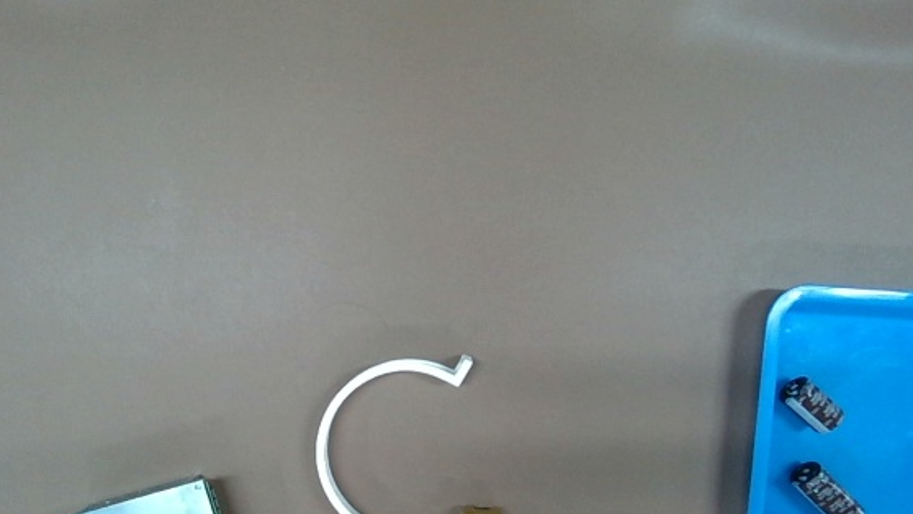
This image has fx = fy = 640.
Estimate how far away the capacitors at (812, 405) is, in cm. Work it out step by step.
Actual size ≈ 5.6 cm
Opposite edges: (787, 382), (835, 426)
Size in the image = sqrt((835 - 787)^2 + (426 - 382)^2) = 65 px
Depth = focal length * actual size / size in the image = 640 * 5.6 / 65 = 55.1 cm
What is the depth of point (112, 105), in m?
0.554
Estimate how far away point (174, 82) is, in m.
0.554
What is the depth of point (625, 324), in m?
0.580
